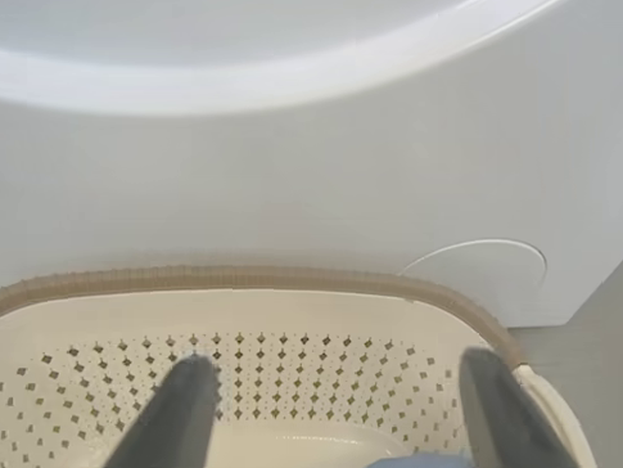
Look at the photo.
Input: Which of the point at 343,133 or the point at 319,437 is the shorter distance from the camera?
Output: point at 343,133
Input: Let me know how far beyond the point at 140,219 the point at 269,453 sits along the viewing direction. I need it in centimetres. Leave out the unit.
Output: 9.1
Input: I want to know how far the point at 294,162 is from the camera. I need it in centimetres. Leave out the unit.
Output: 30.8
